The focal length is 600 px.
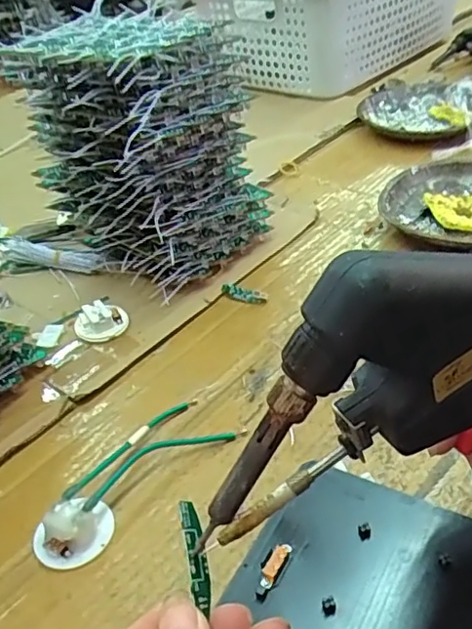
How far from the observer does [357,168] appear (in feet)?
2.119

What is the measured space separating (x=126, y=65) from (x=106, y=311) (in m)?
0.167

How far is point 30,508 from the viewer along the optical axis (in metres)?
0.351

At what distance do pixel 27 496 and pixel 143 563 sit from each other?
3.60 inches

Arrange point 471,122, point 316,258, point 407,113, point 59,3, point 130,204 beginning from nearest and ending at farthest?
point 130,204, point 316,258, point 471,122, point 407,113, point 59,3

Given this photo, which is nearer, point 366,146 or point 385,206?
point 385,206

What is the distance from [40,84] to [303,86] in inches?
17.54

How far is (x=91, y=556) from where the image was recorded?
0.315 meters

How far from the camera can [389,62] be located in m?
0.834

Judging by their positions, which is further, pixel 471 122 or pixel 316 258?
pixel 471 122

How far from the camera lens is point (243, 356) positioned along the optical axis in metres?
0.433

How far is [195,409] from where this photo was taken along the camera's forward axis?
394mm

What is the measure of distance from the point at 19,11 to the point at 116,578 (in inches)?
37.17

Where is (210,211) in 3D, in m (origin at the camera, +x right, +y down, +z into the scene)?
(-0.020, -0.082, 0.493)

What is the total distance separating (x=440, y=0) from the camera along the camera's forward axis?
849mm

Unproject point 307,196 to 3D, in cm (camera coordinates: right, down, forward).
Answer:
(7.2, -11.7, 60.6)

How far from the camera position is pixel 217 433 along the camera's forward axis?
377 mm

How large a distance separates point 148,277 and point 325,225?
0.567ft

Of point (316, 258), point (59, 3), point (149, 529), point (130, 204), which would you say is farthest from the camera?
point (59, 3)

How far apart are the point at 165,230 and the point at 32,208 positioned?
26.5cm

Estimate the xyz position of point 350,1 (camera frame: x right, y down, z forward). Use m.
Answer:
(0.135, -0.366, 0.723)

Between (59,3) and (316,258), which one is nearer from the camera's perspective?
(316,258)

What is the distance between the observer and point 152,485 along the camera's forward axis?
349 millimetres
